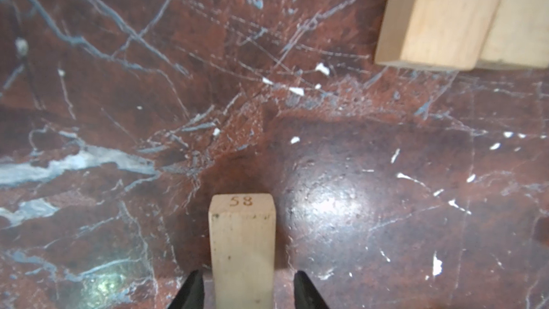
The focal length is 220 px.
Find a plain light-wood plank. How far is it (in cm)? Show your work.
Position in the image: (242, 214)
Edge pixels: (213, 274), (273, 274)
Size in pixels = 273 − 213 = 60 px
Actual size ≈ 2.3 cm
Distance from the camera = focal length × actual size / size in pixels = 220 × 2.3 / 60 = 8.4 cm
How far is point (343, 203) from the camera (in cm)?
9.6
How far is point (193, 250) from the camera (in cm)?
10.0
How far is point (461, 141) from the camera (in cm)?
9.0
